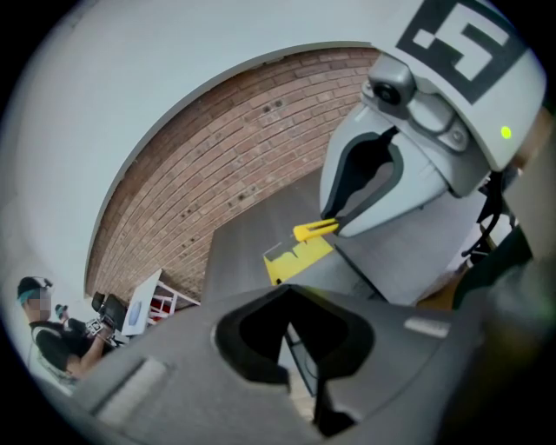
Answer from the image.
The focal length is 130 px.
extra depth of the point at (365, 282) over the point at (347, 124): 124 mm
Euclidean the point at (365, 282)–the point at (182, 131): 915 mm
distance camera to the point at (335, 148): 109 mm
the point at (182, 131) range from camera: 488 mm
depth order the point at (297, 211) vs the point at (336, 134) - farther: the point at (297, 211)
camera-to-point at (307, 241) distance: 433 mm
